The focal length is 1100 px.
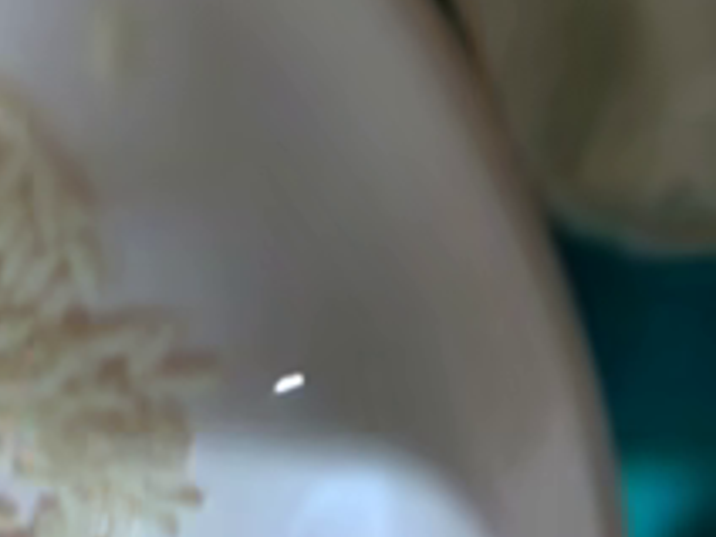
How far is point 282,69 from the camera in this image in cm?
7.6

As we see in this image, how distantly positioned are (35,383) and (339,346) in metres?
0.025

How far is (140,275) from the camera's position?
8.3cm

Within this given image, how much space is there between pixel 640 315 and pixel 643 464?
14 millimetres

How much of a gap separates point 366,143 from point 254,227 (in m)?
0.011

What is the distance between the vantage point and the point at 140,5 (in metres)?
0.074

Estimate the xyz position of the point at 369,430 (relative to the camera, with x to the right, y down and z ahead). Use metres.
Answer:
(0.001, 0.013, 0.088)

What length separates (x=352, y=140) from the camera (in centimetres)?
7.7

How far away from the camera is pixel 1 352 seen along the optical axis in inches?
3.31

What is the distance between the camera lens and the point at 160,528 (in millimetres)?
95

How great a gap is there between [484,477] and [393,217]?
0.023 meters

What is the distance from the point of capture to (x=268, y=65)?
76 millimetres

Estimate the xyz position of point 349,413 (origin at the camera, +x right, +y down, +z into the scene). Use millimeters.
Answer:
(-1, 12, 88)

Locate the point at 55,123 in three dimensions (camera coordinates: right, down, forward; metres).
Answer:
(-0.022, -0.010, 0.077)

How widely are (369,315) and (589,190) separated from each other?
0.032 metres

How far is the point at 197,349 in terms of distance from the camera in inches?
3.39

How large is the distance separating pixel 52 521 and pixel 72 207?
0.030 metres

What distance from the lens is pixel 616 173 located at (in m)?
0.052
